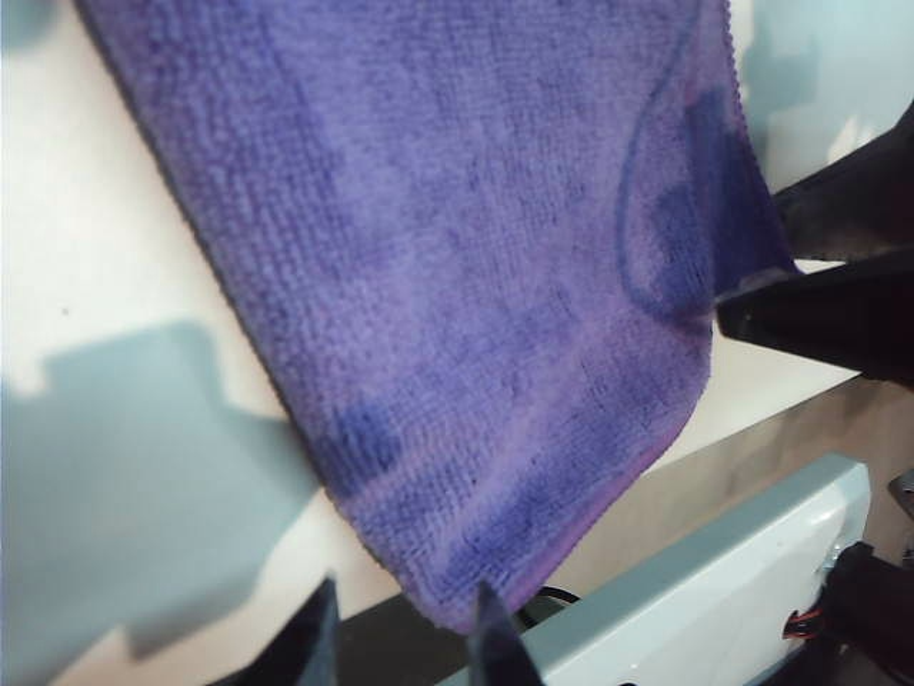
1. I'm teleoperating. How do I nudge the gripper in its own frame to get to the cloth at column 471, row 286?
right: 9 mm, up: 21 mm, forward: 67 mm
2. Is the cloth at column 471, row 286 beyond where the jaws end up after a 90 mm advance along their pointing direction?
no
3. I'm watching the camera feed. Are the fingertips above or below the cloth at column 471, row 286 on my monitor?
below
